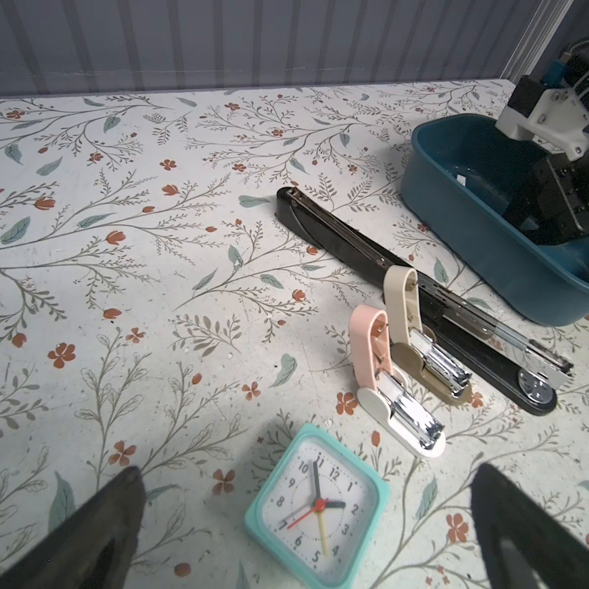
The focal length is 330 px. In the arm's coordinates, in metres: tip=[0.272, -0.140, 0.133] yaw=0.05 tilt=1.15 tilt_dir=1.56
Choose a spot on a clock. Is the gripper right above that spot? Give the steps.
Clock: at (316, 514)
Spot straight below the gripper: (276, 528)
Error right in the picture ≈ 0.021 m
Error up in the picture ≈ 0.006 m
Picture right, in the arm's axes = (cos(yaw), sin(yaw)) = (cos(0.05), sin(0.05)) = (0.999, 0.050)
Picture up, in the arm's axes = (-sin(yaw), cos(yaw)) = (-0.050, 0.999)
Move = error right × picture right + error up × picture up = 0.021 × (0.999, 0.050) + 0.006 × (-0.050, 0.999) = (0.021, 0.007) m
New position = tip + move = (0.272, -0.140) + (0.021, 0.007) = (0.293, -0.133) m
Length of the move = √(0.021² + 0.007²) = 0.022 m
Lined up (within 0.02 m)? 0.022 ≥ 0.02, so no
